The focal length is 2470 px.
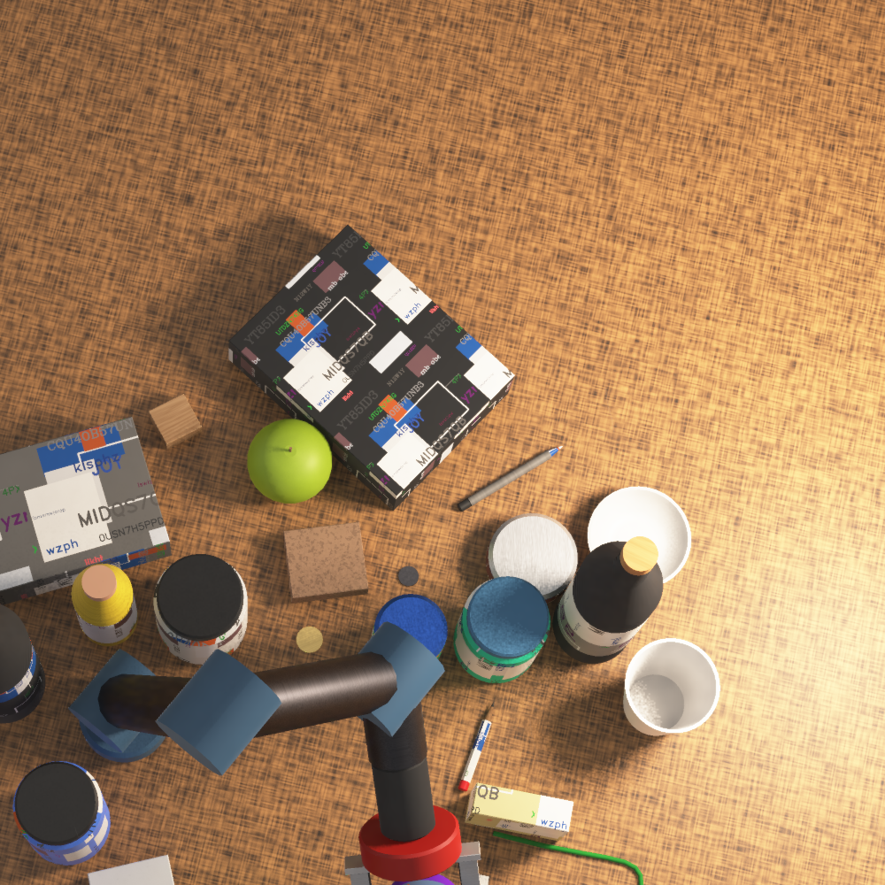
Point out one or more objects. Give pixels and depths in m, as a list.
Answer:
- box (325, 562): 2.320 m
- bowl (646, 520): 2.377 m

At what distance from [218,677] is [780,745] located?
2.423 ft

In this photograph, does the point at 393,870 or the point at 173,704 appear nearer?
the point at 173,704

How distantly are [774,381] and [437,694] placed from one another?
45.8 cm

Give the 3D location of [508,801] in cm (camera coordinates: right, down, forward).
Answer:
(5.9, 32.3, 222.5)

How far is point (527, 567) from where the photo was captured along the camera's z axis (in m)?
2.32

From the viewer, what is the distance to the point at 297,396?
2325 mm

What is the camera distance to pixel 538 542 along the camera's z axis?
7.648ft

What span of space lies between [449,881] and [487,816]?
12.5cm

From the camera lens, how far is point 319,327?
2.35 metres

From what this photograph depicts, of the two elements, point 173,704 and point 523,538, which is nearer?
point 173,704

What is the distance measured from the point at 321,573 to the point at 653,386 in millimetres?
380

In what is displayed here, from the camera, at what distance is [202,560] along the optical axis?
7.284 feet

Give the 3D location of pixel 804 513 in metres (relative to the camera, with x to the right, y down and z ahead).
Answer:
(0.352, 0.069, 2.396)

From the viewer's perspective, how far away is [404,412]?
232.9 cm

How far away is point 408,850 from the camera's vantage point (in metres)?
2.00

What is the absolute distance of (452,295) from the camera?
2.43 meters

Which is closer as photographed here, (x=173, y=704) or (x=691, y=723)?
(x=173, y=704)
